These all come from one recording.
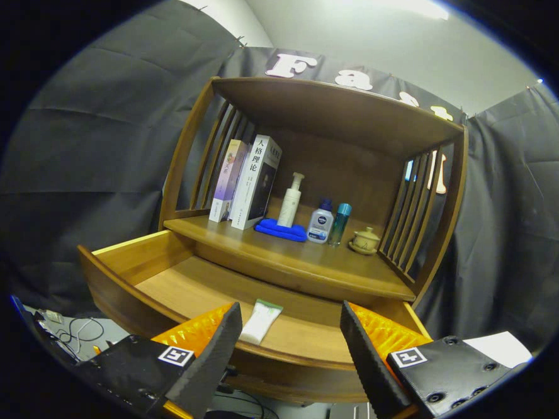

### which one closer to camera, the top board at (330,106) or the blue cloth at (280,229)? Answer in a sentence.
I'd say the top board.

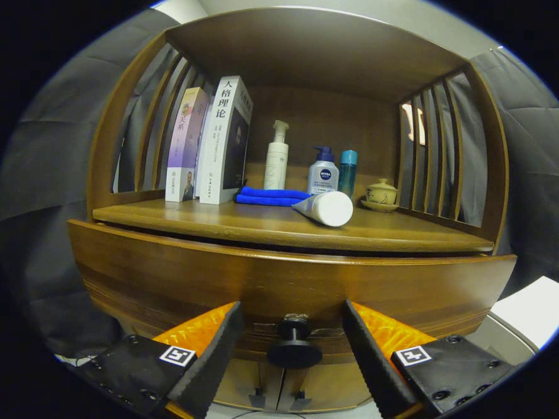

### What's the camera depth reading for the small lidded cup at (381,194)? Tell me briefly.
Depth: 15.9 inches.

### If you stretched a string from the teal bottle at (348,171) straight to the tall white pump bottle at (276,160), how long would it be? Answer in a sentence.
They're about 5.9 inches apart.

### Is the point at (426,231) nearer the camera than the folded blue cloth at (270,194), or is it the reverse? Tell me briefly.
The point at (426,231), I think.

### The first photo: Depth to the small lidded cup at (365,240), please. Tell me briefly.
20.6 inches, roughly.

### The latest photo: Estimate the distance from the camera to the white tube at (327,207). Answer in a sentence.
It's 7.7 inches away.

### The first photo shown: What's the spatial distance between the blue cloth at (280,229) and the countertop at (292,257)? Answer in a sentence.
That's roughly 5.9 inches.

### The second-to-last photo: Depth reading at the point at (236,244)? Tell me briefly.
15.0 inches from the camera.

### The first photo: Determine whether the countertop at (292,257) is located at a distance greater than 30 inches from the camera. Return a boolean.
False

